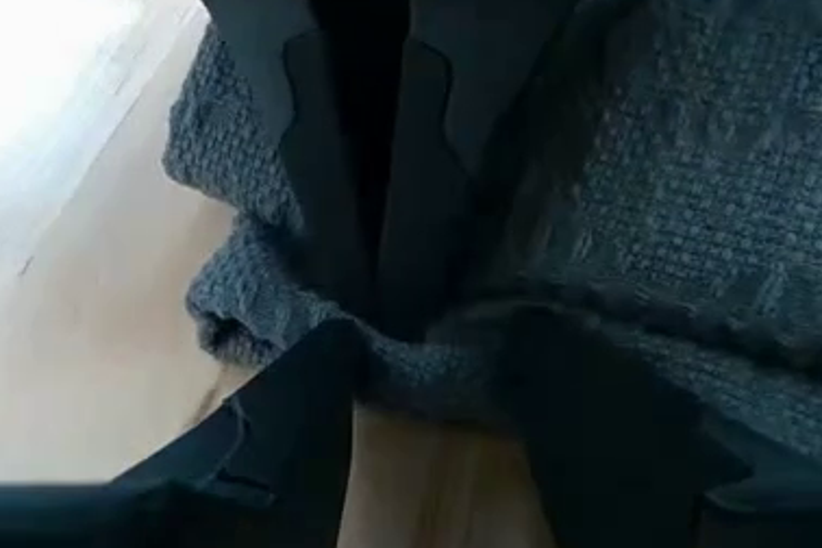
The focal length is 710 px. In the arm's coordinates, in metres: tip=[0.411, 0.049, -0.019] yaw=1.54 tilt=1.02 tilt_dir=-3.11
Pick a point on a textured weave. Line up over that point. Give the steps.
Textured weave: pixel (792, 190)
Spot straight below the gripper: (445, 357)
Error right in the picture ≈ 0.049 m
Error up in the picture ≈ 0.011 m
Picture right, in the arm's axes = (cos(yaw), sin(yaw)) = (cos(1.54), sin(1.54)) = (0.031, 1.000)
Picture up, in the arm's axes = (-sin(yaw), cos(yaw)) = (-1.000, 0.031)
Move = error right * picture right + error up * picture up = 0.049 * (0.031, 1.000) + 0.011 * (-1.000, 0.031) = (-0.009, 0.049) m
Target = tip + move = (0.411, 0.049) + (-0.009, 0.049) = (0.402, 0.098) m
Length of the move = sqrt((-0.009)^2 + 0.049^2) = 0.050 m
Lined up before the move (within 0.02 m)? 0.050 >= 0.02, so no
